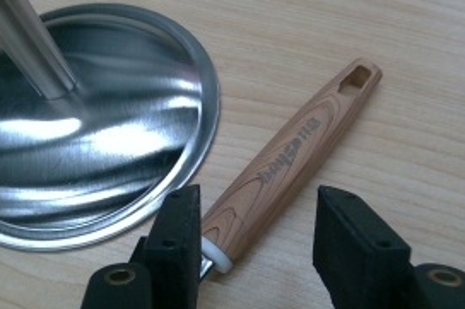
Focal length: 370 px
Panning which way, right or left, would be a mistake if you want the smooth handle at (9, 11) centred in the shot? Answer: Right
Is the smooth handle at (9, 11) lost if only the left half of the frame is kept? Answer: No
